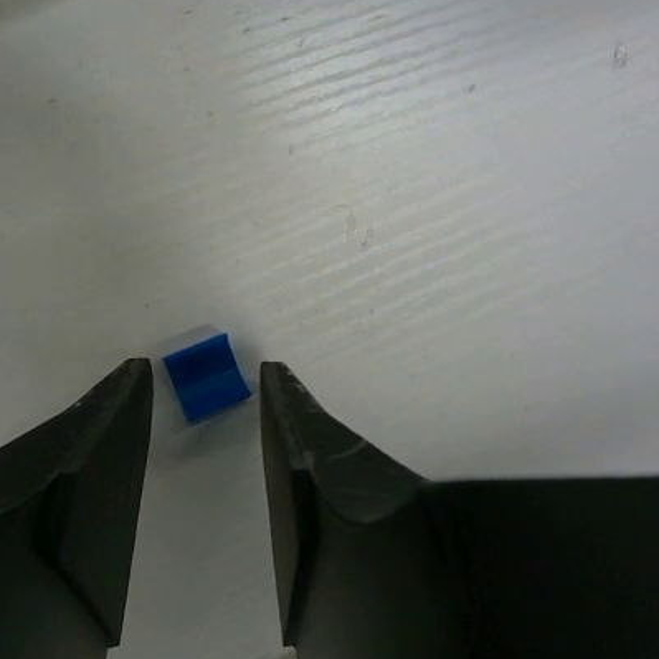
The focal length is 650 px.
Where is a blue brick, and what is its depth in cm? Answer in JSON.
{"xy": [205, 377], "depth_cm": 14.9}
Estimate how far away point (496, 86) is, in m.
0.16
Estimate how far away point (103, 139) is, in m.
0.15
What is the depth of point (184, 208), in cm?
15.3
